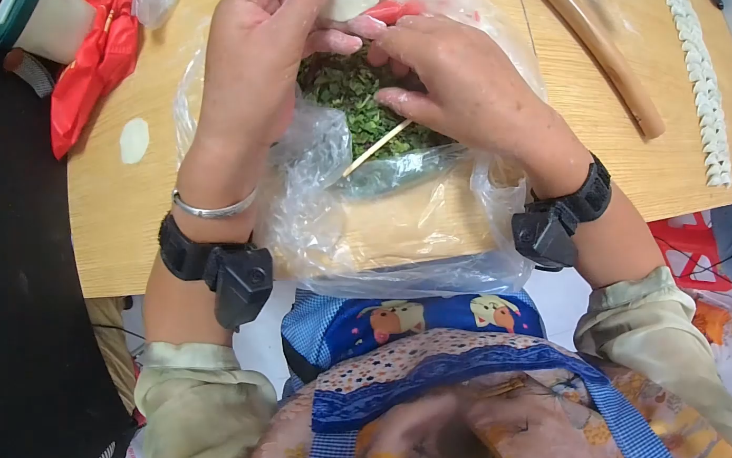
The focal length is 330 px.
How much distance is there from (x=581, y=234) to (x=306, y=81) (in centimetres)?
25.3

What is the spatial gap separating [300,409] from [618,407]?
22.8 centimetres

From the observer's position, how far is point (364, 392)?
222 millimetres

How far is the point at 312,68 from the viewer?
0.235m

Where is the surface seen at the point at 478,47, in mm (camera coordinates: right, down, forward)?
(66, -116, 173)

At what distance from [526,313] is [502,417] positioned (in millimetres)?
279

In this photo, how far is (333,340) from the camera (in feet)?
1.258

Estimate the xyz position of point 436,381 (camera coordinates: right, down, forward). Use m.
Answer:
(0.043, 0.101, 0.194)

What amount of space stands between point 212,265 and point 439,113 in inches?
7.23

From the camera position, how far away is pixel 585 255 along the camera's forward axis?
9.01 inches

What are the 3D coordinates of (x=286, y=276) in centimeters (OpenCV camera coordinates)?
(-7.0, 4.1, 27.4)

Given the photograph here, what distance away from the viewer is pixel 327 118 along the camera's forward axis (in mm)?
222

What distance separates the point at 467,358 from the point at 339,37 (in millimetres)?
231

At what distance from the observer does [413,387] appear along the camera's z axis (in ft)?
0.640

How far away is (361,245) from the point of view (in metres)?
0.278

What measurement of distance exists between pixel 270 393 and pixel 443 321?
0.681 ft

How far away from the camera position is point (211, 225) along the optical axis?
19.7 centimetres

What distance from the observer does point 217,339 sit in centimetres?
24.2
